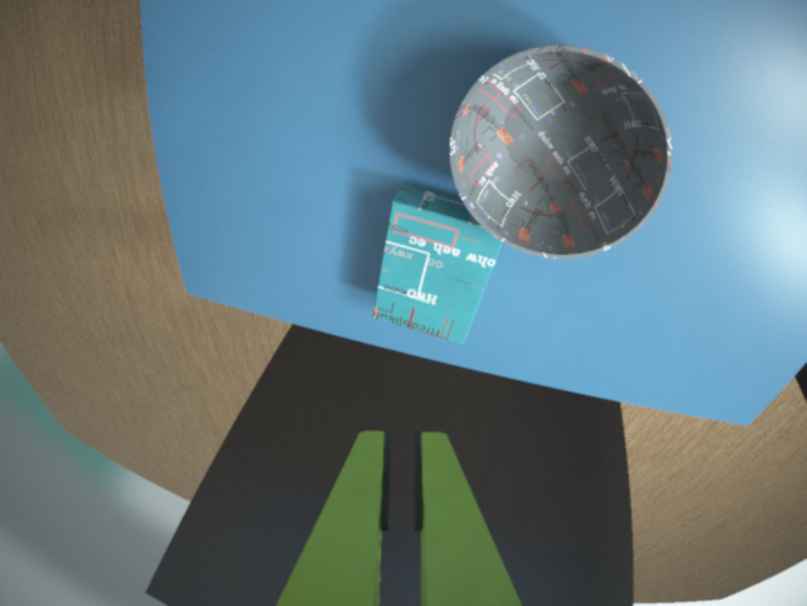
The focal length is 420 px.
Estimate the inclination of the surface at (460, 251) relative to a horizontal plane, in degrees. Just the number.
0
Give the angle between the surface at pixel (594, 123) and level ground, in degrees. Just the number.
0
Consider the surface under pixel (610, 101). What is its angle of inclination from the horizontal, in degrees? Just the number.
46
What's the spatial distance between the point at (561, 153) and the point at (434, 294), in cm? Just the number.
13
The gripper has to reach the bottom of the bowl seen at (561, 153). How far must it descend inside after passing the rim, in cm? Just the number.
5
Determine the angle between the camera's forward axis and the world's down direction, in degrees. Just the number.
42
